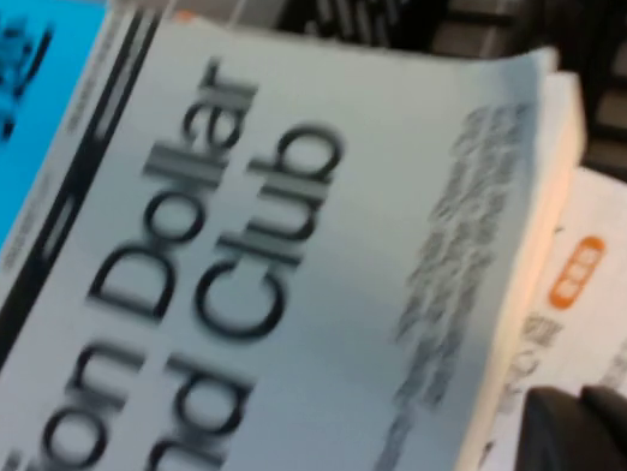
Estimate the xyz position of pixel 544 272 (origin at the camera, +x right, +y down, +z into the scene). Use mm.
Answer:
(51, 8, 164)

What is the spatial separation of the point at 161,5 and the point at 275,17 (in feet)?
0.230

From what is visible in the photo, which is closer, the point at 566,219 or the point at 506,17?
the point at 566,219

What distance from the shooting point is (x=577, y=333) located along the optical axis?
15.8cm

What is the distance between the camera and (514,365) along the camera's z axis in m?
0.159

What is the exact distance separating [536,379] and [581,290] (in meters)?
0.022

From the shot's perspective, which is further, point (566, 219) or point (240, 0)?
point (240, 0)

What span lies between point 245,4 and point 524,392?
0.909 feet

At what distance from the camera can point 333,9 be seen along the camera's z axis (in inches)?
10.70

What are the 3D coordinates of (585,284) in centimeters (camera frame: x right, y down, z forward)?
(5.8, 1.1, 16.0)

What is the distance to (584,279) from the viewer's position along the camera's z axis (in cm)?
16.1

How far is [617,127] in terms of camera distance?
0.294m

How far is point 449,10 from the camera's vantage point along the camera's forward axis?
33.6 centimetres

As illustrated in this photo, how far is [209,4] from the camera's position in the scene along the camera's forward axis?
38.2cm

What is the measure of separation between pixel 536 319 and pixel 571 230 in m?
0.022

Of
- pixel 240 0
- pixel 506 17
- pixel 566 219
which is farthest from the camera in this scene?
pixel 240 0

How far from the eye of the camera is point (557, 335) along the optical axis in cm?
15.9

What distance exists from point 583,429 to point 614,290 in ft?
0.218

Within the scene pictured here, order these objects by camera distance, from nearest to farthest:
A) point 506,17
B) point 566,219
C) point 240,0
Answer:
point 566,219, point 506,17, point 240,0

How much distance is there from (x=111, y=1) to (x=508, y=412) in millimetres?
338

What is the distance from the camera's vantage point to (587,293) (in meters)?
0.160

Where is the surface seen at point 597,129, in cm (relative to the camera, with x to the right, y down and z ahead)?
(11.3, -4.2, 29.7)
